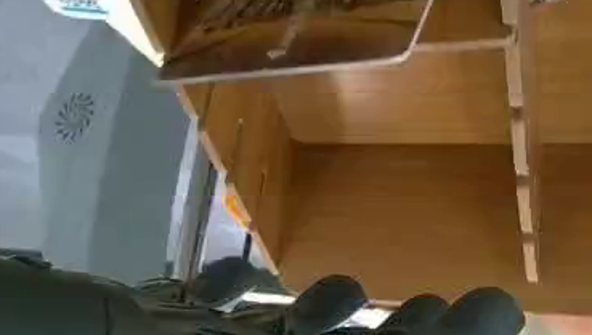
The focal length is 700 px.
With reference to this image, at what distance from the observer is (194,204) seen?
1559mm

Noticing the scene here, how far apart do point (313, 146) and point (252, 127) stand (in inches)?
1.54

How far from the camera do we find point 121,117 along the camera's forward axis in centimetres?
120.1

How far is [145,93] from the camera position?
1251mm

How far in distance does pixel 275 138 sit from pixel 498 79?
0.285 feet

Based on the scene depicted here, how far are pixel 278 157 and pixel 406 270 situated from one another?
66 mm

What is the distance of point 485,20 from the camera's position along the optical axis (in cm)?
16.9

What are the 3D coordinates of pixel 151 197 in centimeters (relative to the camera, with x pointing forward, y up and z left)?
(124.3, -5.3, 25.6)

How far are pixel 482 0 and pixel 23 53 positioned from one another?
2.289 meters

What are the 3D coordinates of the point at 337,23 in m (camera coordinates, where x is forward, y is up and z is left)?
(0.141, 0.030, -0.009)

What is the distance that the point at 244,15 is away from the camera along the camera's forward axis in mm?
160

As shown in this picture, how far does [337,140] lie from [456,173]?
0.163 ft

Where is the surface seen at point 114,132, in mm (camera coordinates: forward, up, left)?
(1190, 61, 308)

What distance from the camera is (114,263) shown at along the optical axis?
1163mm

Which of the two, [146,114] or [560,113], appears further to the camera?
[146,114]

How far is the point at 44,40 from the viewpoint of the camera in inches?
83.90

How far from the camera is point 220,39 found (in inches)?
6.02

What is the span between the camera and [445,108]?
25.1cm
